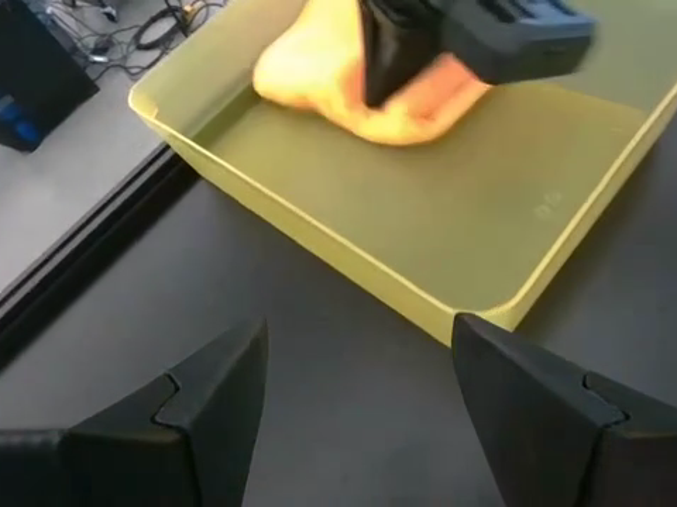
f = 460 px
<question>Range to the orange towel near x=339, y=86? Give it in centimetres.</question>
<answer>Close to 28.4 cm.</answer>
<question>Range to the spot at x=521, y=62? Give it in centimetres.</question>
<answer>Close to 17.2 cm.</answer>
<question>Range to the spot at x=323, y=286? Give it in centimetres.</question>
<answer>Close to 25.2 cm.</answer>
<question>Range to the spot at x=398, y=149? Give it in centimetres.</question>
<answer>Close to 28.8 cm.</answer>
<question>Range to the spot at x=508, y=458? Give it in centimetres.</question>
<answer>Close to 8.2 cm.</answer>
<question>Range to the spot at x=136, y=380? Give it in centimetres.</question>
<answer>Close to 25.3 cm.</answer>
